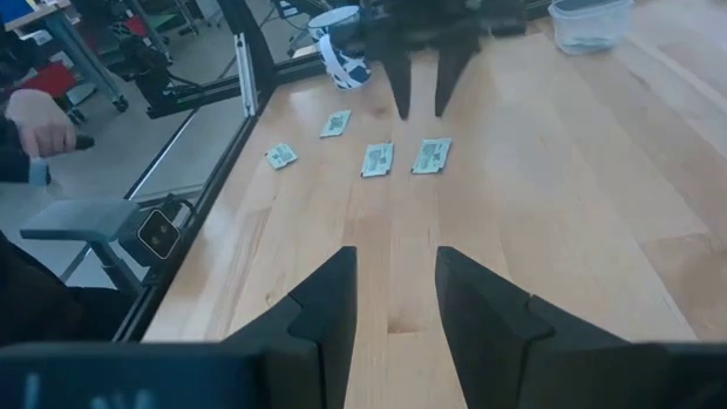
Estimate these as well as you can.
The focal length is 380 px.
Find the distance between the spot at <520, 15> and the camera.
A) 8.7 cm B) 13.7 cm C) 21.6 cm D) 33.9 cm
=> D
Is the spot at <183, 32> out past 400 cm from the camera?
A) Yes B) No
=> A
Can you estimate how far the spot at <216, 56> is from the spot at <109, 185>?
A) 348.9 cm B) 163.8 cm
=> B
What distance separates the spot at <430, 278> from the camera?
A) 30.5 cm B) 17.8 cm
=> A
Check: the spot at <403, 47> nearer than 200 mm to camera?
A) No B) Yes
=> A
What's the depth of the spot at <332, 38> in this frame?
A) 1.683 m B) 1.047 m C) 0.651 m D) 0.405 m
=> D
